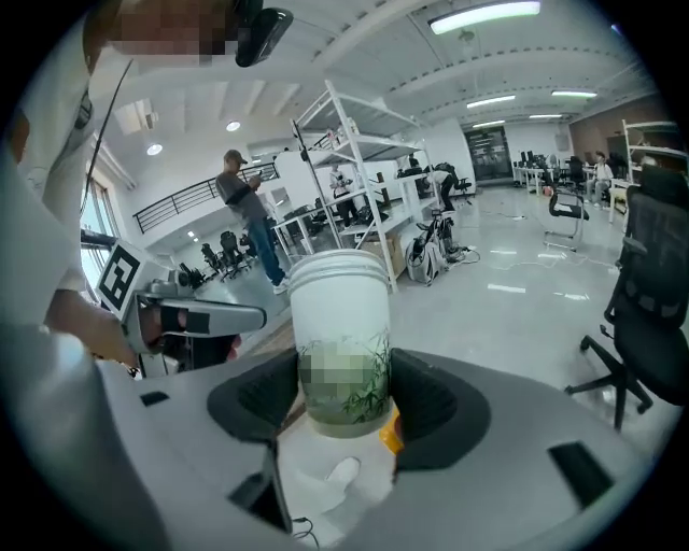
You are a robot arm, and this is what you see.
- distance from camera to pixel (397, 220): 1.52 metres
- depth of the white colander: Not in view
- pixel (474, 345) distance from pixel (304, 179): 6.92 metres
